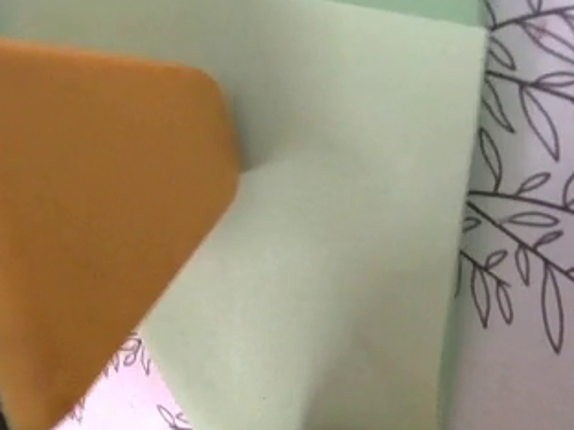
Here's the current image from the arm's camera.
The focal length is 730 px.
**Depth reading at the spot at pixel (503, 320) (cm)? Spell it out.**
eight centimetres

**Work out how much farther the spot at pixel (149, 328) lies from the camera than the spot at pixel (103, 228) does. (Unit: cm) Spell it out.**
four centimetres

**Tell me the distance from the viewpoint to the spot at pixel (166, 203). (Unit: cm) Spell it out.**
eight centimetres

